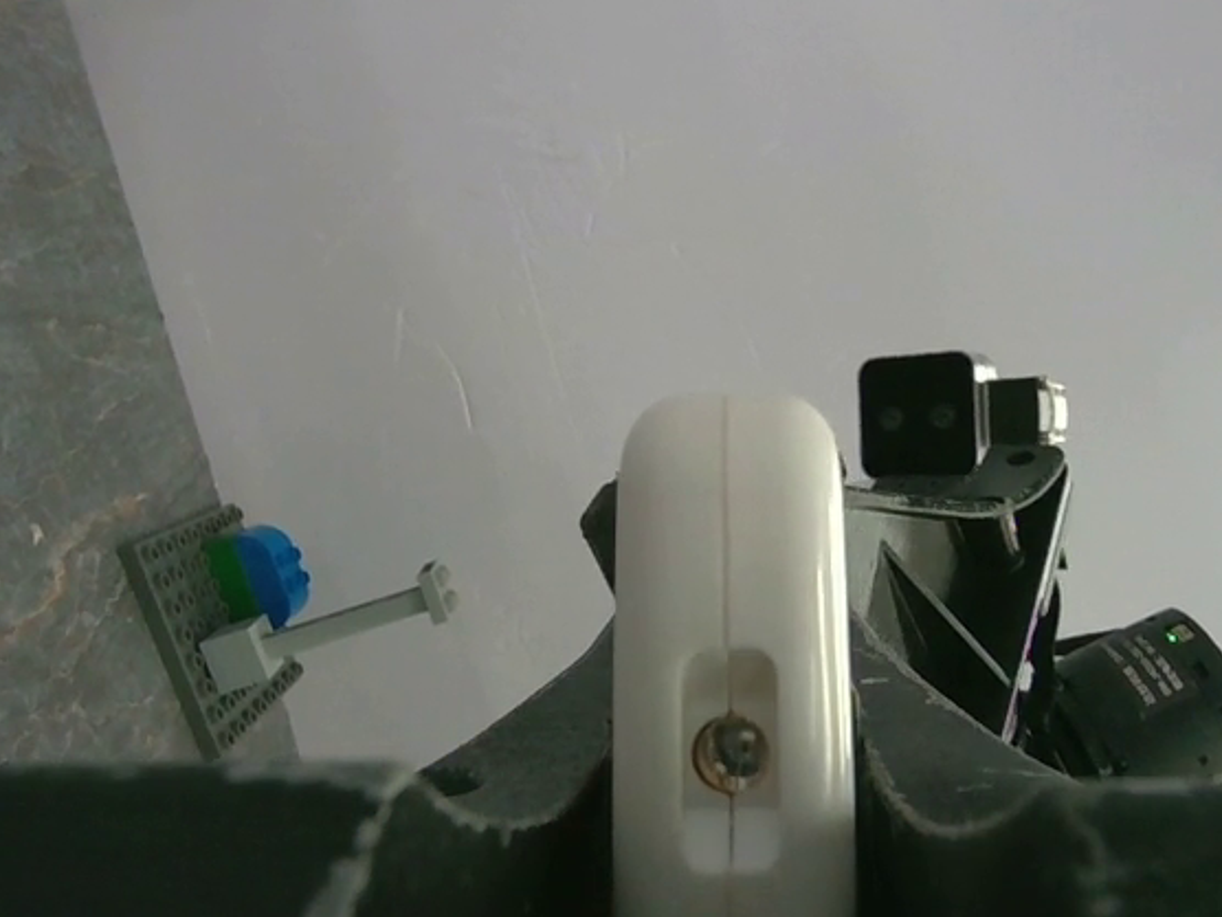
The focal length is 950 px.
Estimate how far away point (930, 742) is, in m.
0.09
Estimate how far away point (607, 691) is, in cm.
10.2
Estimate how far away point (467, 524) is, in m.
0.68
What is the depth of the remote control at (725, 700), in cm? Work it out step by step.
Physical size ≈ 1.9 cm
Endpoints: (612, 700), (851, 700)
Apparent size = 851 - 612 = 239 px
Depth = focal length × physical size / apparent size = 950 × 1.9 / 239 = 7.6 cm
